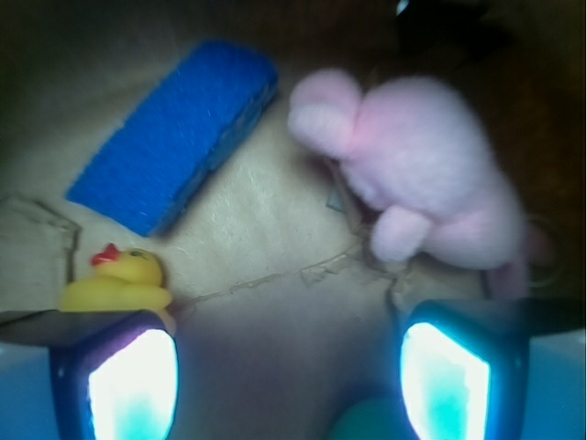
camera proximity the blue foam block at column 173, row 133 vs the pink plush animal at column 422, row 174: pink plush animal
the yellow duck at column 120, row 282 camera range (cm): 8.3
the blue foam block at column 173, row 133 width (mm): 31
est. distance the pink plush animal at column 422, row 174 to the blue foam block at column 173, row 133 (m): 0.072
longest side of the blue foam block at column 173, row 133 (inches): 2.7
